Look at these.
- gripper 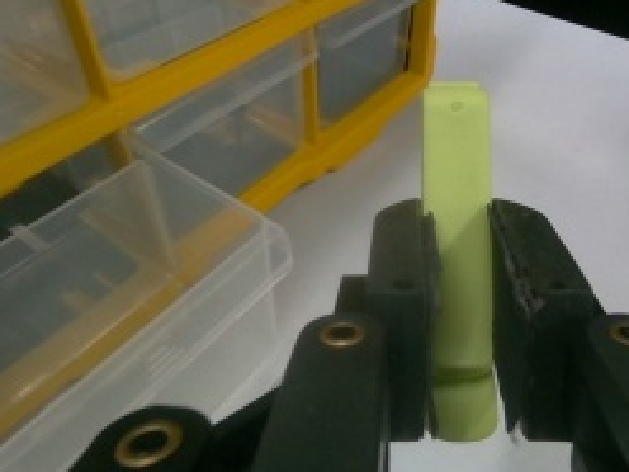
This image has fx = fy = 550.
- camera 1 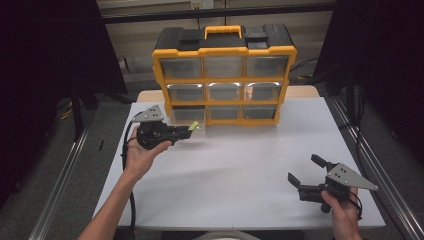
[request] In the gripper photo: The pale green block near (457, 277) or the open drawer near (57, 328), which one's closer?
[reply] The pale green block.
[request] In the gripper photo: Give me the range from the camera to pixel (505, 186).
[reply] 36.3 cm.
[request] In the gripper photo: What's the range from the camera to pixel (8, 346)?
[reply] 22.6 cm.
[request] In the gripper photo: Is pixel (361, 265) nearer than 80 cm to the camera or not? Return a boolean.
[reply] True
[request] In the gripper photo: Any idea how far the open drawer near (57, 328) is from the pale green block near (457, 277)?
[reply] 20.1 cm.
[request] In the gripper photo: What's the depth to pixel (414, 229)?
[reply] 8.4 cm.
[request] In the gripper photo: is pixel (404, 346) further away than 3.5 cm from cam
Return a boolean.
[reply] True
